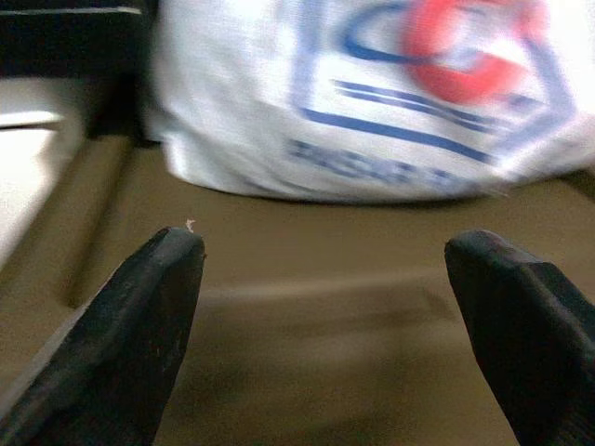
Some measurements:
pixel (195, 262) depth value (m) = 0.09
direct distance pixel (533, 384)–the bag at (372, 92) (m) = 0.15
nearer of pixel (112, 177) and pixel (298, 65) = pixel (298, 65)
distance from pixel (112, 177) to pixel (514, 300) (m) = 0.22
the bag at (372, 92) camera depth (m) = 0.19
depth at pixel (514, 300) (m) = 0.07
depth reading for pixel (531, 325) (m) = 0.07
